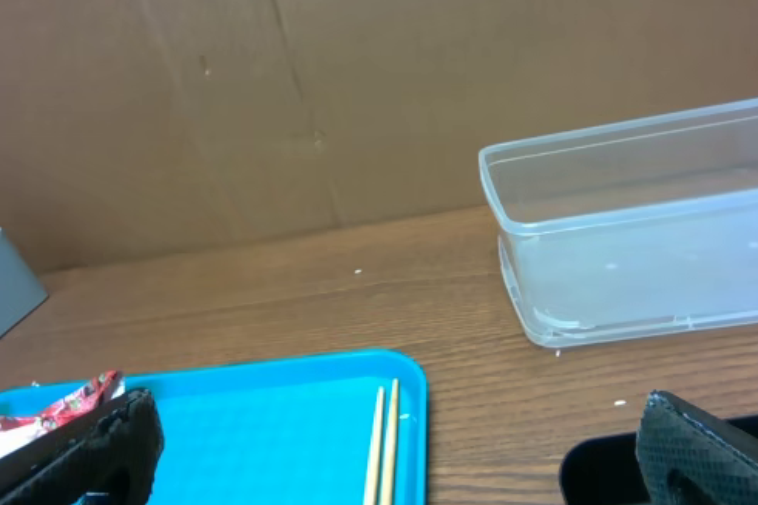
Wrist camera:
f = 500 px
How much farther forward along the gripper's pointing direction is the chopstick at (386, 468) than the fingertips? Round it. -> 14 centimeters
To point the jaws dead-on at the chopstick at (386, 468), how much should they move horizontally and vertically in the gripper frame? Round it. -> left: 1 centimeter; down: 18 centimeters
